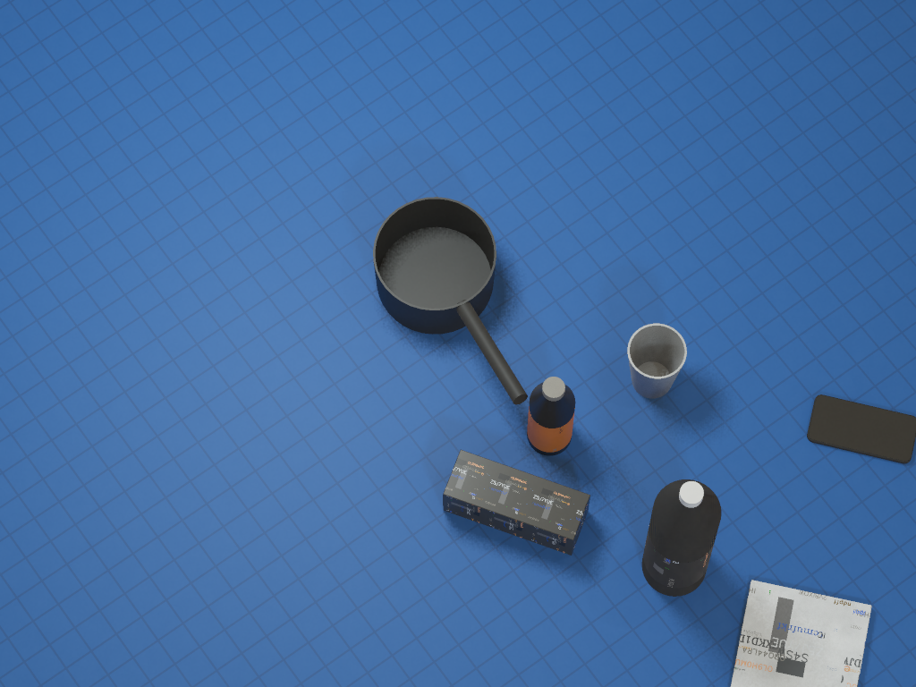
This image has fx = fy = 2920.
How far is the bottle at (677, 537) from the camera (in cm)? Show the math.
Actual size ~ 8.5 cm
Opposite edges: (649, 530), (713, 546)
Size in pixels = sqrt((713 - 649)**2 + (546 - 530)**2) = 66 px
Depth = focal length * actual size / size in pixels = 2920 * 8.5 / 66 = 376.1 cm
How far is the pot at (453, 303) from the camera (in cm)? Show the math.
Actual size ~ 13.8 cm
Opposite edges: (393, 317), (490, 296)
Size in pixels = sqrt((490 - 393)**2 + (317 - 296)**2) = 99 px
Depth = focal length * actual size / size in pixels = 2920 * 13.8 / 99 = 407.0 cm
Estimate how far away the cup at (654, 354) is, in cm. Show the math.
Actual size ~ 10.0 cm
Opposite edges: (635, 389), (670, 326)
Size in pixels = sqrt((670 - 635)**2 + (389 - 326)**2) = 72 px
Depth = focal length * actual size / size in pixels = 2920 * 10.0 / 72 = 405.6 cm
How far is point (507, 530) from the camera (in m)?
3.96
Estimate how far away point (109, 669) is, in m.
3.90
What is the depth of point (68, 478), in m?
4.00
